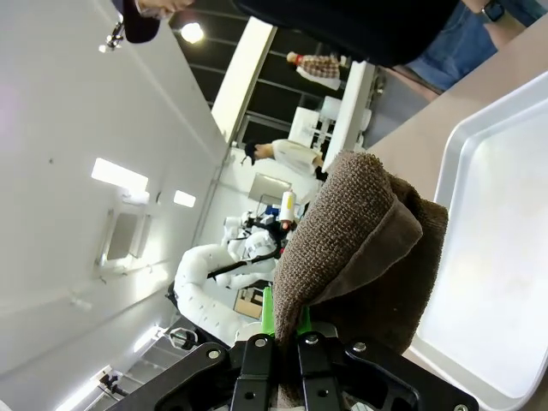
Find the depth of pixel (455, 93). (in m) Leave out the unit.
0.509
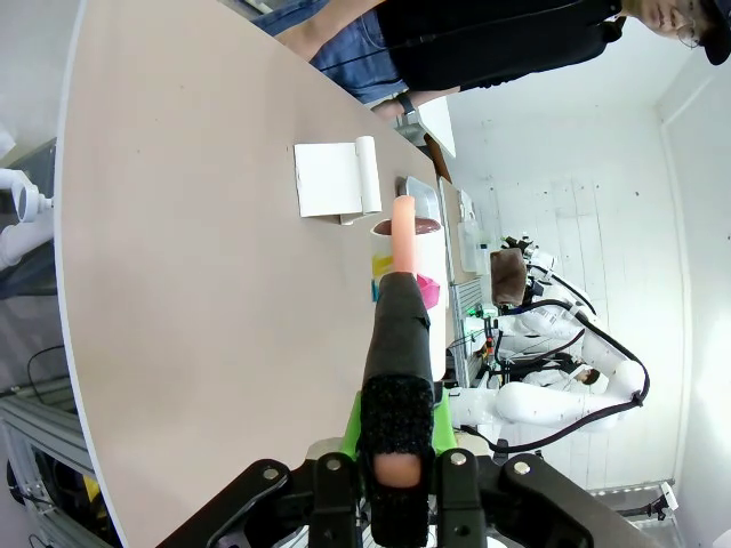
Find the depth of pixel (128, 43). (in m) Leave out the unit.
0.290
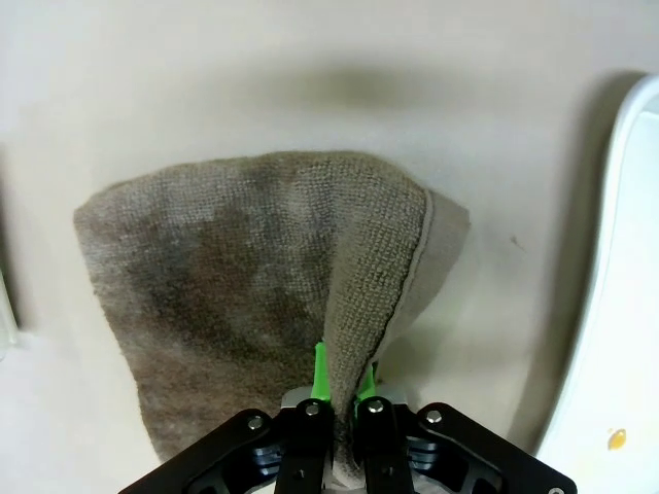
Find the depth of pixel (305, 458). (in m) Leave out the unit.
0.078
